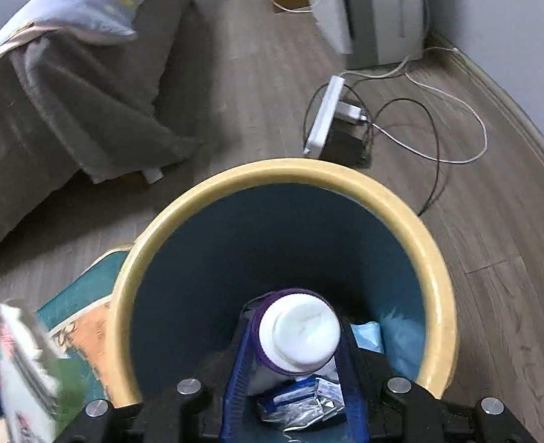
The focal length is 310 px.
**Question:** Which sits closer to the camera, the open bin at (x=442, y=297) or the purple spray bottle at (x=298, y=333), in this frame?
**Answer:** the purple spray bottle

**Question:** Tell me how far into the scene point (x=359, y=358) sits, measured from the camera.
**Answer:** 9 cm

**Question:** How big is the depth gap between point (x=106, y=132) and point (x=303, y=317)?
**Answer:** 44 cm

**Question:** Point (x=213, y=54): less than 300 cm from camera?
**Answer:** yes

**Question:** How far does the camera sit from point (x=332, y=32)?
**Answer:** 75 cm

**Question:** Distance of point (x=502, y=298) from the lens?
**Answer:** 36 cm

